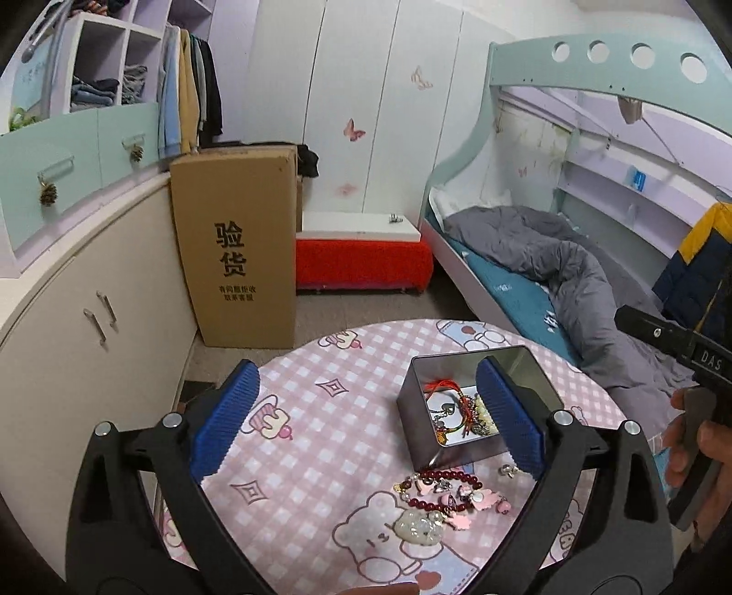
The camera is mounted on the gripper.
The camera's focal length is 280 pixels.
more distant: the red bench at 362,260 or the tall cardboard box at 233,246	The red bench.
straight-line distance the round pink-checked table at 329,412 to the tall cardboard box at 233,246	0.843 m.
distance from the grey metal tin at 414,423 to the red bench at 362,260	1.266 m.
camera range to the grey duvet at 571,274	0.961 m.
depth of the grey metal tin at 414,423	0.229 m.
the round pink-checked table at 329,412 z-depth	0.262 m.
